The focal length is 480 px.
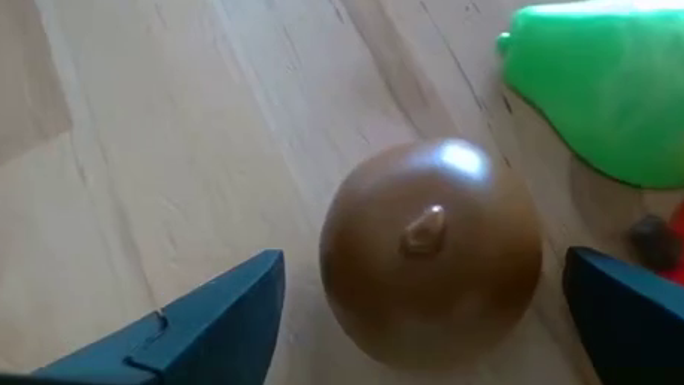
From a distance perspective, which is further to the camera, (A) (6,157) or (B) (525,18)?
(A) (6,157)

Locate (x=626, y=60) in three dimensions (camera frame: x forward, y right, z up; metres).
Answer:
(0.097, 0.061, 0.028)

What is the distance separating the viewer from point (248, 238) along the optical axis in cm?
12.3

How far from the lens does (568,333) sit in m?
0.103

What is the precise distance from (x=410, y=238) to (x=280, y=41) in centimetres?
7.9

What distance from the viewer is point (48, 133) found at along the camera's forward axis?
14.4 centimetres

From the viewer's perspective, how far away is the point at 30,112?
147mm

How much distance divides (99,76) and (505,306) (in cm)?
12.9

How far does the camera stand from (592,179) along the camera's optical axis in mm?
110

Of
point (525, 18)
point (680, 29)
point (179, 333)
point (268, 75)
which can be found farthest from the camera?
point (268, 75)

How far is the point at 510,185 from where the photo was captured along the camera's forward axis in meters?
0.091

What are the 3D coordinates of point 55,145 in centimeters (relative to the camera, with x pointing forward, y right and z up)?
(14.2, -8.0, 1.3)

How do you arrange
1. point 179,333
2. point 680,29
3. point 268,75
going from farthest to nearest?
1. point 268,75
2. point 680,29
3. point 179,333

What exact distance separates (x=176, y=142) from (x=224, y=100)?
0.67 inches

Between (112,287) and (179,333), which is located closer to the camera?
(179,333)

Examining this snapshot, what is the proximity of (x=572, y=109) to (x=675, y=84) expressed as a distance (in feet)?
0.069

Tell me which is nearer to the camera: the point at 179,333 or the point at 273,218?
the point at 179,333

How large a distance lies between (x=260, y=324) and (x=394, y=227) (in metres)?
0.030

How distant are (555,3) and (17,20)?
0.163 metres

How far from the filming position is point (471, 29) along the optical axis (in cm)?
12.7

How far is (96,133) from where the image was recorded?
14.1 centimetres

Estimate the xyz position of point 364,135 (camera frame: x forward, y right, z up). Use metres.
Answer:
(0.125, 0.006, 0.015)

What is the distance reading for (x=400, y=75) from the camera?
12.8 centimetres
